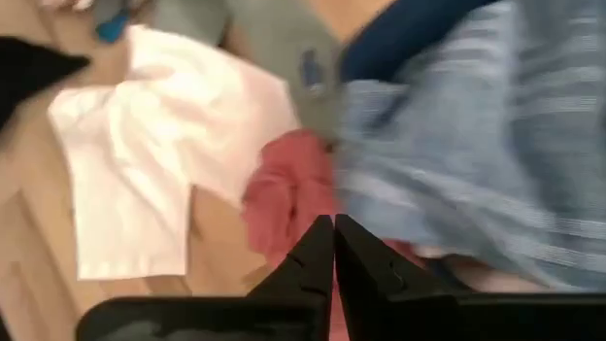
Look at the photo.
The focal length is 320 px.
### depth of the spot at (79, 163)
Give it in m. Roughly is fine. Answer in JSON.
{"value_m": 0.35}

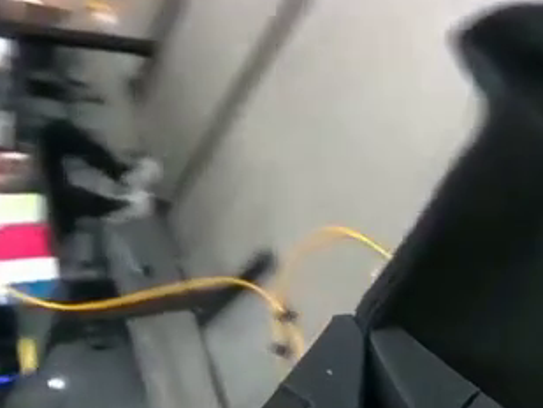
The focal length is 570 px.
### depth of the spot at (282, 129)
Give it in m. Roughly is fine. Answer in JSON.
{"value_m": 2.03}

